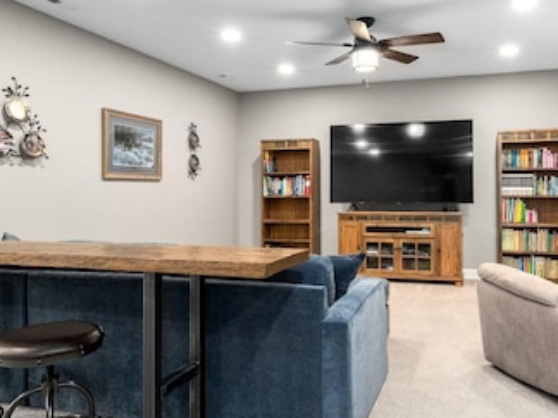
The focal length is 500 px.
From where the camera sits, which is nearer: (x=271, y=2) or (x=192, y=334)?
(x=192, y=334)

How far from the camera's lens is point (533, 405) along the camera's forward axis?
95.7 inches

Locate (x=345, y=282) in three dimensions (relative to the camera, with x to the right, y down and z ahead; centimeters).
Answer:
(35, 38, 254)

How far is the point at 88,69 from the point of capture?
463cm

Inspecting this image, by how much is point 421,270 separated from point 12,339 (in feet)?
15.9

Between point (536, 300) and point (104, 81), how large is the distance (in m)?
4.07

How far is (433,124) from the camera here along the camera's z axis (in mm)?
6098

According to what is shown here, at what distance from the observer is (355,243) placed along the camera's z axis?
20.4 ft

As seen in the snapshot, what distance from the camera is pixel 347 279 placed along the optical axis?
2542 mm

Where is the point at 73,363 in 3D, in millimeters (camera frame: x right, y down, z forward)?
(-963, 737, 2484)

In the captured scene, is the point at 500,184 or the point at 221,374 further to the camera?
the point at 500,184

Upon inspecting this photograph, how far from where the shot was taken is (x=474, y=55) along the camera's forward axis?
512 centimetres

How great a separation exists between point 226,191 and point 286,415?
5.02 meters

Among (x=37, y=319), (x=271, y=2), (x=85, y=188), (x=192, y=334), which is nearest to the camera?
(x=192, y=334)

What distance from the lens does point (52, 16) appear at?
428cm

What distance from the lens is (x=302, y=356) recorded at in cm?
206

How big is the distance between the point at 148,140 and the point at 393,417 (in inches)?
155

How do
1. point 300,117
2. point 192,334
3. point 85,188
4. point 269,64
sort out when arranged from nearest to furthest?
1. point 192,334
2. point 85,188
3. point 269,64
4. point 300,117

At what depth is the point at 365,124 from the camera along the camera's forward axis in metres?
6.42

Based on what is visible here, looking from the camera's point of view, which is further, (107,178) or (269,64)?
(269,64)

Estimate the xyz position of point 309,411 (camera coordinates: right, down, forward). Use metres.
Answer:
(0.13, 0.84, 2.06)

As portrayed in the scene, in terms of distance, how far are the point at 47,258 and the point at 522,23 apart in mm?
4035

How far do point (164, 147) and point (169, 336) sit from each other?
3.65 metres
